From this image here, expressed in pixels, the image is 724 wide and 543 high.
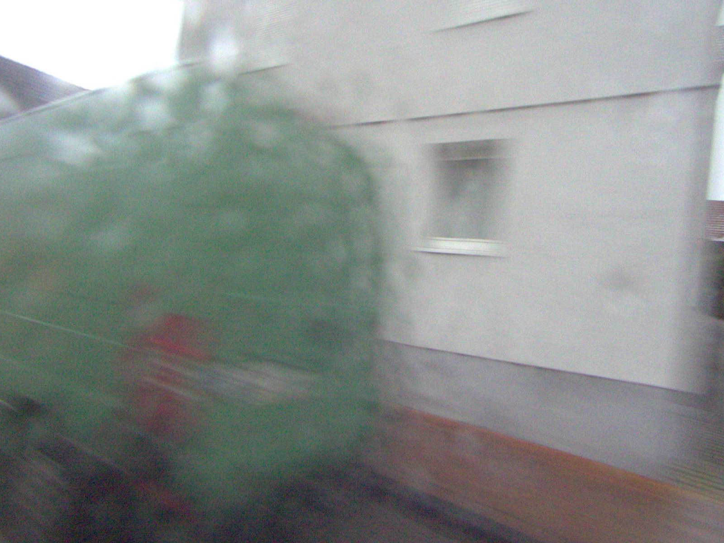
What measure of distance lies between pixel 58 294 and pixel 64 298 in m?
0.06

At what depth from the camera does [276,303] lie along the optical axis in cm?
218

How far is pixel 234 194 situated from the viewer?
1984 mm

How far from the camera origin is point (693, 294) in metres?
4.05

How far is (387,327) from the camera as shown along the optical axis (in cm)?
308

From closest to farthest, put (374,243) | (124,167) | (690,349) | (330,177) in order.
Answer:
(124,167)
(330,177)
(374,243)
(690,349)

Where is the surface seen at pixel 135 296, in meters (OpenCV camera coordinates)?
(-0.93, 0.10, 1.80)

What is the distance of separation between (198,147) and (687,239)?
4.27 m

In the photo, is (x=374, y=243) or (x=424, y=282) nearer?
(x=374, y=243)

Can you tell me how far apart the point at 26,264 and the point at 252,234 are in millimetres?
1282

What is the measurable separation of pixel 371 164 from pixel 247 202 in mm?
1160

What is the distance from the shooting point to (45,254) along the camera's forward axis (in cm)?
224

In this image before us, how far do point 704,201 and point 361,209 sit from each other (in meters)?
3.29

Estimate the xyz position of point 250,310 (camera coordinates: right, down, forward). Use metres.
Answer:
(-0.51, 0.17, 2.03)

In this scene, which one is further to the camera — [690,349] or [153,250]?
[690,349]

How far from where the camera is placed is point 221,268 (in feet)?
6.25

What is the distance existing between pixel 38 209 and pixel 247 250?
132cm

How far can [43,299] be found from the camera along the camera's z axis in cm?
219

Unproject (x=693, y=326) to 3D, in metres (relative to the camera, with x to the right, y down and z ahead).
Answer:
(2.96, 0.47, 4.03)

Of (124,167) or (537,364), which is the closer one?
(124,167)

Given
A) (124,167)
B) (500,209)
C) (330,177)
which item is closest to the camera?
(124,167)

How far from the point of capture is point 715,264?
3909 mm

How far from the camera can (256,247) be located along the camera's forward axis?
2.10 metres
